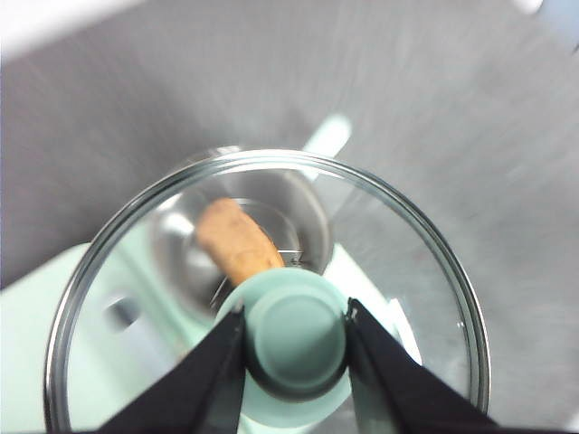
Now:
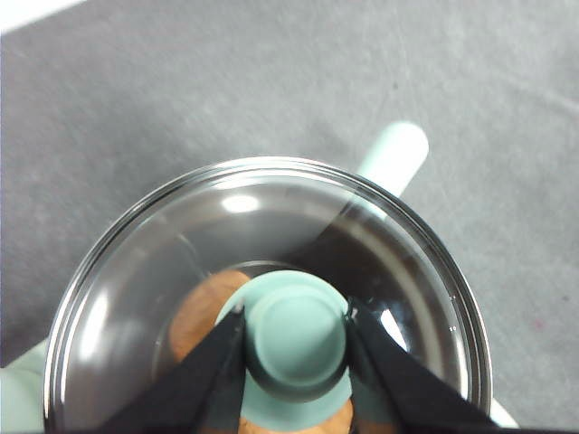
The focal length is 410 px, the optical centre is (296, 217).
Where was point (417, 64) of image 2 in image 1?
[371, 67]
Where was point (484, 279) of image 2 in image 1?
[394, 226]
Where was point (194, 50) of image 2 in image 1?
[204, 44]
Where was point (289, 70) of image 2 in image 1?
[274, 66]
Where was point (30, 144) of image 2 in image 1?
[86, 109]
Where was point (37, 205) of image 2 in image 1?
[93, 154]
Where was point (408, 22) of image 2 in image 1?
[370, 31]
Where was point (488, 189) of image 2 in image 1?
[408, 165]
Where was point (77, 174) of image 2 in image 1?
[120, 133]
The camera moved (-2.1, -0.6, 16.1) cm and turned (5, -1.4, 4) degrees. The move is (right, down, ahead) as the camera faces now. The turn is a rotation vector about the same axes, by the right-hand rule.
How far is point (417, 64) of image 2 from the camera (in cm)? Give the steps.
Same point in image 1: (371, 67)
Lens distortion: small
With the camera's turn undone = (371, 67) rotated by (-5, 1.4, -4) degrees = (370, 101)
Disparity in x = 370 - 417 = -47 px
Pixels from centre = 370 - 296 = 74 px
Depth = (focal length * move right - pixels from centre * move ahead) / disparity = (410 * (-2.1) - 74 * 16.1) / (-47) = (-861 - 1191.4) / (-47) = -2052.4 / (-47) = 43.7 cm
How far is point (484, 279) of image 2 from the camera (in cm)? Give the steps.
Same point in image 1: (394, 226)
Lens distortion: small
With the camera's turn undone = (394, 226) rotated by (-5, 1.4, -4) degrees = (407, 255)
Disparity in x = 407 - 484 = -77 px
Pixels from centre = 407 - 296 = 111 px
Depth = (focal length * move right - pixels from centre * move ahead) / disparity = (410 * (-2.1) - 111 * 16.1) / (-77) = (-861 - 1787.1) / (-77) = -2648.1 / (-77) = 34.4 cm
